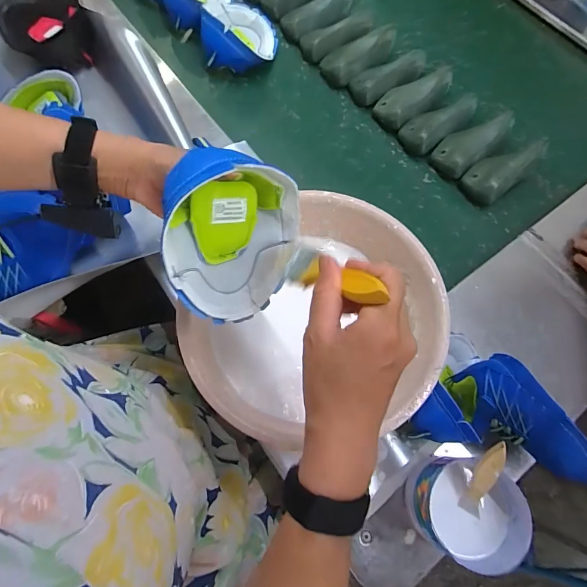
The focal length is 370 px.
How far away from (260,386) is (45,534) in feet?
0.96

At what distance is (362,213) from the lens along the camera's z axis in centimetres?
48.2

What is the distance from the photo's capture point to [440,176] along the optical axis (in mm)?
707

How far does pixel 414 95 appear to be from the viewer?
720mm

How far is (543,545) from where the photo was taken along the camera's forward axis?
43.19 inches

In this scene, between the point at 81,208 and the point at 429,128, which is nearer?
the point at 81,208

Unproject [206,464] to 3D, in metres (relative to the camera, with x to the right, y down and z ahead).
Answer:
(-0.100, 0.196, 0.421)

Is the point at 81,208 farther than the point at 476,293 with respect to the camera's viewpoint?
No

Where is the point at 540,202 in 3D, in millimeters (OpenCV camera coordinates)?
(460, -171, 688)

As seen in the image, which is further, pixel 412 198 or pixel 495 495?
pixel 412 198

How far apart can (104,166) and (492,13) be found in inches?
39.70

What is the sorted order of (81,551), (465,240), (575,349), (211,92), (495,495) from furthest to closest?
(211,92) → (465,240) → (575,349) → (495,495) → (81,551)

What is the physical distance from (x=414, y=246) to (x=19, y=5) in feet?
2.77

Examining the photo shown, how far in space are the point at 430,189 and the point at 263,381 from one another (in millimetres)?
481

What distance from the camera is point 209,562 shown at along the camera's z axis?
39.1cm

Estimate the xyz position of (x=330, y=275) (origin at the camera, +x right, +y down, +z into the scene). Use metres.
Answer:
(0.026, -0.012, 0.260)

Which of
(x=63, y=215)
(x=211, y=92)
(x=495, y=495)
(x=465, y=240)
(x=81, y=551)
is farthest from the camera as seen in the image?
(x=211, y=92)

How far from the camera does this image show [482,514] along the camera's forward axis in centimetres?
41.9

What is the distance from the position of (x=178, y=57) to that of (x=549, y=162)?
0.78m

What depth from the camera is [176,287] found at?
0.33m

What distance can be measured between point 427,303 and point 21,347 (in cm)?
39.9

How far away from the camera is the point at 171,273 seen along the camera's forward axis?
1.060 ft

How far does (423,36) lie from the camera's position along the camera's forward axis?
83.6cm
